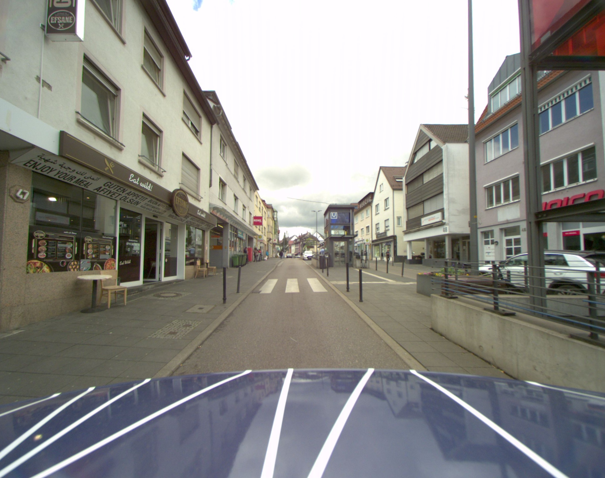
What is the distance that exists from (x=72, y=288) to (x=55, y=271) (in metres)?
0.49

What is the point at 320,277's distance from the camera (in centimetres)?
1290

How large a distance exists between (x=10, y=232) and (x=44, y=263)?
31.2 inches

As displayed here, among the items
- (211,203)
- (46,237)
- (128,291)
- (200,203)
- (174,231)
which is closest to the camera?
(46,237)

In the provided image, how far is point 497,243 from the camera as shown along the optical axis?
49.9 ft

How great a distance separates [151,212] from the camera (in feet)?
24.7

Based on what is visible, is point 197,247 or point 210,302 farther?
point 197,247

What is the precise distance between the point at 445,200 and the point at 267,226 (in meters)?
29.6

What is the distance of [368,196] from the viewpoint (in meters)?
42.5

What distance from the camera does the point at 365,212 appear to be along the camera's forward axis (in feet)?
138

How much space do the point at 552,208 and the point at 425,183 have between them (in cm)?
1199

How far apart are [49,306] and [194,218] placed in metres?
6.03

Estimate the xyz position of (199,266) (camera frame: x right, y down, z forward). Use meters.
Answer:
(-5.08, 1.34, 11.38)

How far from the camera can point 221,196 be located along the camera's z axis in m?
16.1

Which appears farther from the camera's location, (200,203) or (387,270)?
(387,270)

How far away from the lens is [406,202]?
27481 millimetres

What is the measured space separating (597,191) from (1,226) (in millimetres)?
18345

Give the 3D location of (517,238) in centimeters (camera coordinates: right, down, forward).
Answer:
(1214, -1, 1412)

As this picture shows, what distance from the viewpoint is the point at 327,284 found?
10569 mm

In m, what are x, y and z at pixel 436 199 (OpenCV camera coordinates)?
(11.88, -3.45, 22.02)

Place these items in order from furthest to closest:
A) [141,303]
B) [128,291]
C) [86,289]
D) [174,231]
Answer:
1. [174,231]
2. [128,291]
3. [141,303]
4. [86,289]

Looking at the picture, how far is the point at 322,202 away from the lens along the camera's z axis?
106ft

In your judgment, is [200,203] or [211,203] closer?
[200,203]
